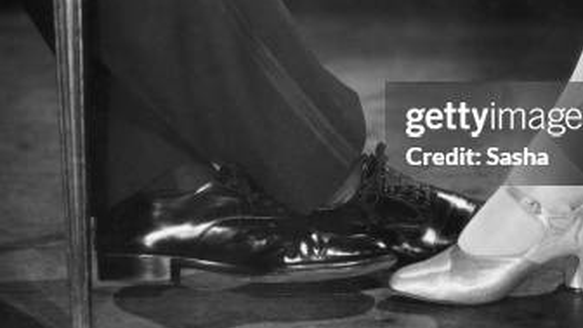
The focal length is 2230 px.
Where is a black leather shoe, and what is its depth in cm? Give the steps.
Location: (226, 236)
Endpoints: (98, 229), (393, 257)
Size in the image = √((393 − 98)² + (257 − 229)²) = 296 px
Real size ≈ 29.3 cm
Depth = focal length × real size / size in the image = 2230 × 29.3 / 296 = 220.7 cm
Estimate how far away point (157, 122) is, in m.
2.249
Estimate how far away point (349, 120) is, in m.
2.384
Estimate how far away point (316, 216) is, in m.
2.254
